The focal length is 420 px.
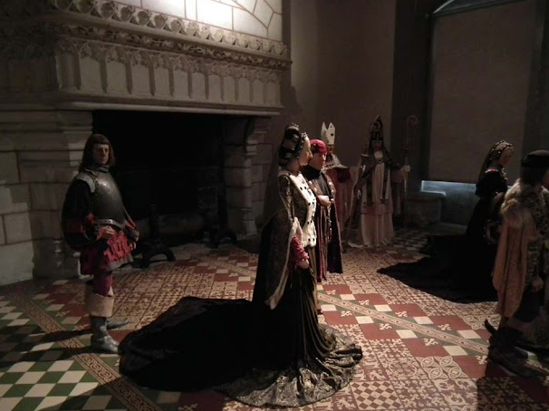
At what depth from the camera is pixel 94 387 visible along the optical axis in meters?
2.99

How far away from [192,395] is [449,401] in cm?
172

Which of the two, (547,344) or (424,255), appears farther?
(424,255)

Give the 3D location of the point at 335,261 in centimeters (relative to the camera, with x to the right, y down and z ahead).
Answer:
(55, 50, 380)

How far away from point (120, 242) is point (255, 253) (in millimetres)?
2911

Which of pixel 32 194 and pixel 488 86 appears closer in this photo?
pixel 32 194

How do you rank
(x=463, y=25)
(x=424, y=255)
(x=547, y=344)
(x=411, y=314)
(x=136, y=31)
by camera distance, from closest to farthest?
(x=547, y=344), (x=411, y=314), (x=136, y=31), (x=424, y=255), (x=463, y=25)

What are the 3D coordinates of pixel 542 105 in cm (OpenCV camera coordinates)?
(395, -148, 621)

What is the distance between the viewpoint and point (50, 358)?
3.40m

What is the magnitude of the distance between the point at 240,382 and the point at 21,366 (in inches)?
69.8

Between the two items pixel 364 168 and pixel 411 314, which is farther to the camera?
pixel 364 168

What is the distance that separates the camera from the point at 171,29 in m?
5.25

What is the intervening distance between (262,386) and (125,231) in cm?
175

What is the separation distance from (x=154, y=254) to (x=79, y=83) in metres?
2.36

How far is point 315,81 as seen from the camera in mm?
8183

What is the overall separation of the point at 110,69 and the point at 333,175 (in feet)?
10.9

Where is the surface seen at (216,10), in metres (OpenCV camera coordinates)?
(-0.81, -2.70, 5.85)

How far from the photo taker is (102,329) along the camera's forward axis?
3530 mm

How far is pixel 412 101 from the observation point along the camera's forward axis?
761cm

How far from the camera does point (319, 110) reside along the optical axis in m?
8.23

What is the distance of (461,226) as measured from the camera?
25.0 feet

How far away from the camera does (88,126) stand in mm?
4813

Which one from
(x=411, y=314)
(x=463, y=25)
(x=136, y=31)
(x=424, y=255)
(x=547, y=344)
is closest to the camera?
(x=547, y=344)
